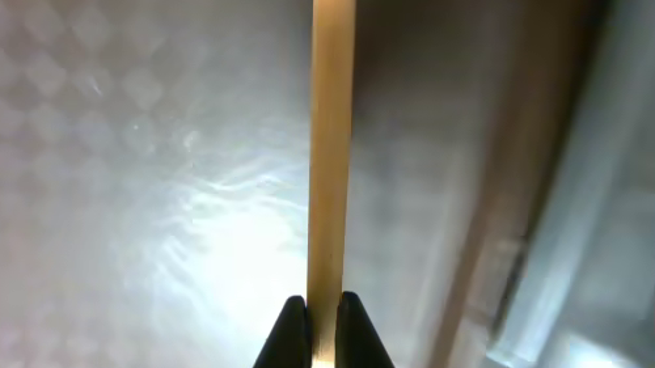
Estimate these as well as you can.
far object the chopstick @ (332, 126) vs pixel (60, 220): pixel (60, 220)
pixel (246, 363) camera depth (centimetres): 18.7
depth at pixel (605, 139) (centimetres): 14.8
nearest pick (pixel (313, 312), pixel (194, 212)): pixel (313, 312)
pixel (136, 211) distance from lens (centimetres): 16.6
